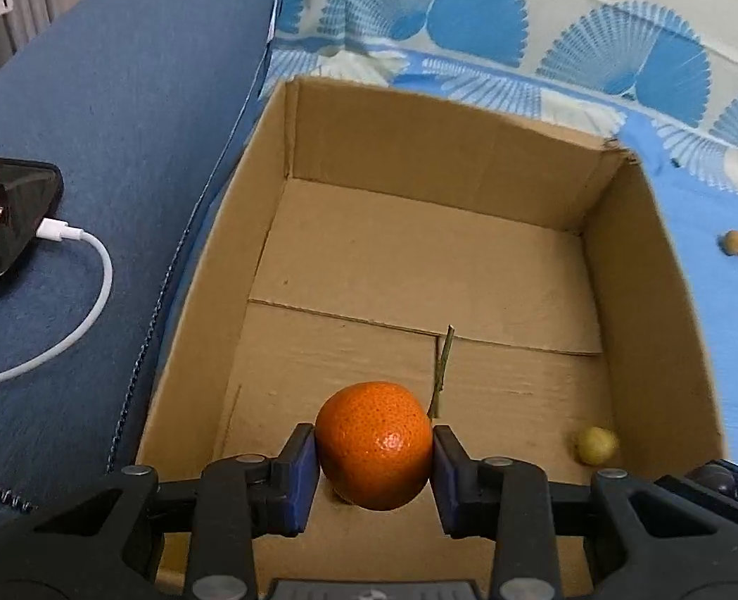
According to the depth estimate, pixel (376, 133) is 39.0 centimeters from the camera.
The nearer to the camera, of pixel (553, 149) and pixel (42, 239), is pixel (42, 239).
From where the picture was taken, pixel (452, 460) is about 11.3 centimeters away.
